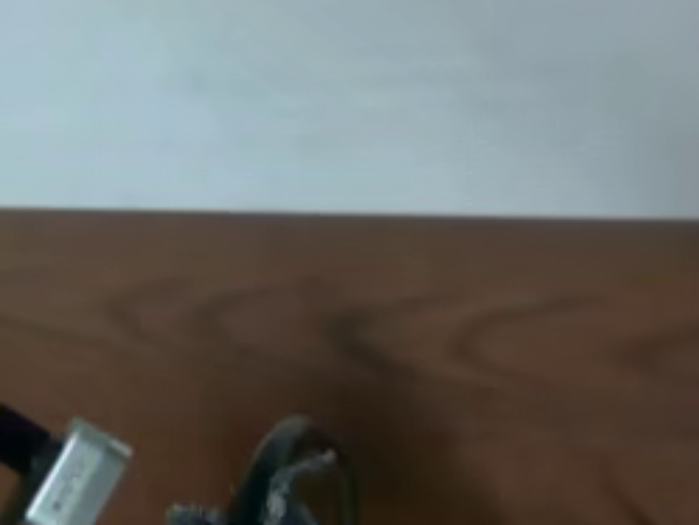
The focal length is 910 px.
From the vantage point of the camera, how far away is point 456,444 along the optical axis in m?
0.591

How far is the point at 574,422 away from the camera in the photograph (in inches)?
22.76

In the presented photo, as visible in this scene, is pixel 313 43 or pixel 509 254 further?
pixel 509 254

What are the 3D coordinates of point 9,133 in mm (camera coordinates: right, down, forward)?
(-295, -112, 759)

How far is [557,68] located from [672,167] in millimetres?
106

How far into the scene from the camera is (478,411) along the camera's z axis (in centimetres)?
60.1

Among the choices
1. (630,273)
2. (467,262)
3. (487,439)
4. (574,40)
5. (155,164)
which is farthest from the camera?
(155,164)

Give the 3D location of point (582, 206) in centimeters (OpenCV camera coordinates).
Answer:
(15.7, -3.9, 65.5)

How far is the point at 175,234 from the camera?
0.776 meters

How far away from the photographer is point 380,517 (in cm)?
57.4

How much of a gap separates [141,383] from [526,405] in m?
0.287

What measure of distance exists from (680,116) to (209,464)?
37.5cm

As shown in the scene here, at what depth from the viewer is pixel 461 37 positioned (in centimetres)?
55.8

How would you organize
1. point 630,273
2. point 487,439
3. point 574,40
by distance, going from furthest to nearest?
point 630,273 > point 487,439 > point 574,40

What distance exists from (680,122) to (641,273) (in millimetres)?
107

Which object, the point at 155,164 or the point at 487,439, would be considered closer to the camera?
the point at 487,439

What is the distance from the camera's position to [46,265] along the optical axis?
80.2 cm

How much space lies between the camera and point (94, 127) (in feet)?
2.368

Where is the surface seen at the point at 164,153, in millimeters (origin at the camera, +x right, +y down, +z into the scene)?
(-151, -89, 726)

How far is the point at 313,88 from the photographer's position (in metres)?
0.623

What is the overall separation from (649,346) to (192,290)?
34.1 centimetres

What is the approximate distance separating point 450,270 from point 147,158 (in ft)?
0.865

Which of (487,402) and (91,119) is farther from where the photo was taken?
(91,119)
